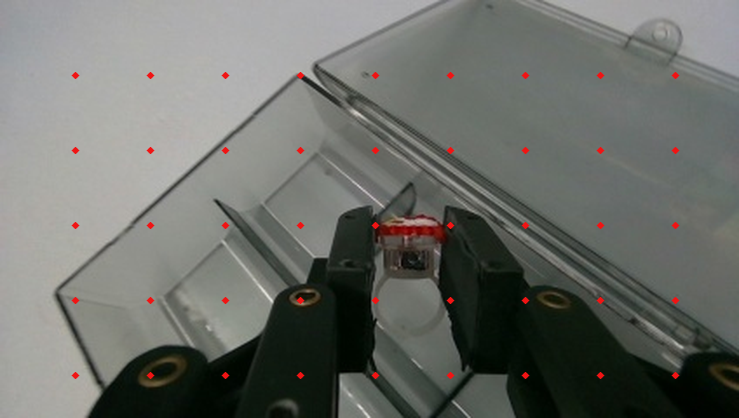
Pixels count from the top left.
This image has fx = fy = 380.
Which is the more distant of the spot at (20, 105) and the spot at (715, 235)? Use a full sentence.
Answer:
Of the spot at (20, 105) and the spot at (715, 235), the one with the larger depth is the spot at (20, 105).
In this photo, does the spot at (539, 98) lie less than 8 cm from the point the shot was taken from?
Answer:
No
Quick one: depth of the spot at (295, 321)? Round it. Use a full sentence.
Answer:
Seen from the camera, the spot at (295, 321) lies at a depth of 6 cm.
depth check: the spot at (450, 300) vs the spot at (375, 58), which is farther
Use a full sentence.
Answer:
From the camera's viewpoint, the farther of the spot at (450, 300) and the spot at (375, 58) is the spot at (375, 58).
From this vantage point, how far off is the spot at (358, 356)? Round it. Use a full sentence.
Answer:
The z-distance from the camera to the spot at (358, 356) is 7 cm.
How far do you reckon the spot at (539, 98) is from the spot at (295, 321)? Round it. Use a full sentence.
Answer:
distance from the spot at (539, 98) to the spot at (295, 321) is roughly 15 cm
